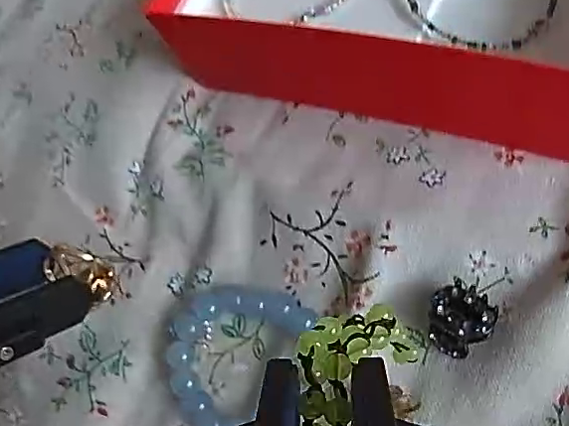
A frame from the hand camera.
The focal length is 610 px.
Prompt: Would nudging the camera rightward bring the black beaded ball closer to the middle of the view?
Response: yes

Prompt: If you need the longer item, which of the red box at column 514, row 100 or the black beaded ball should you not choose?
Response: the black beaded ball

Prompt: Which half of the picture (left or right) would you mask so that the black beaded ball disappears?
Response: right

